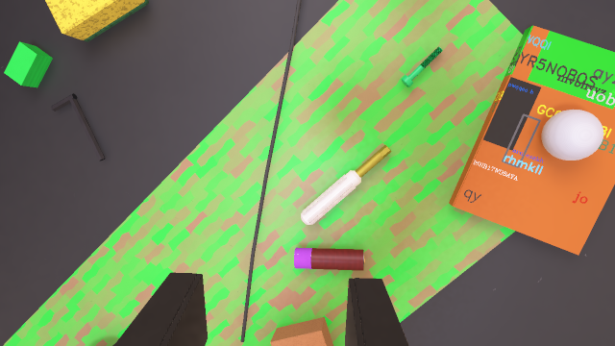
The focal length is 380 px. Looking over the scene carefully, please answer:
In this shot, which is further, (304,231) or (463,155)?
(304,231)

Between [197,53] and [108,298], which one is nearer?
[197,53]

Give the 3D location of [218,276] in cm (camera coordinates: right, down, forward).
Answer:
(-9.8, 11.4, 42.0)

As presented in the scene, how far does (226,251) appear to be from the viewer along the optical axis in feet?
1.36

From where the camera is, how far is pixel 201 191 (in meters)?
0.41

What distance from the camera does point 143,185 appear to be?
0.42 m

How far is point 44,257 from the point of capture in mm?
453

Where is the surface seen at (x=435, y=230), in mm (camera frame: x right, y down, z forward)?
(129, 57, 380)

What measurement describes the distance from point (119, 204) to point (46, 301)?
158 mm

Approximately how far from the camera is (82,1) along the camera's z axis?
0.38 metres

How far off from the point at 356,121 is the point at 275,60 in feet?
0.34

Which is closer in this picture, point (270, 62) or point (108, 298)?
point (270, 62)

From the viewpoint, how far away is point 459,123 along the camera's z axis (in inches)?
14.43

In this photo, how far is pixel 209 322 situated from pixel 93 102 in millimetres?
279

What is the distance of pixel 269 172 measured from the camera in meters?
0.40

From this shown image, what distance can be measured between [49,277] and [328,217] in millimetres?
346

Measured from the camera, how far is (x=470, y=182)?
35.4cm
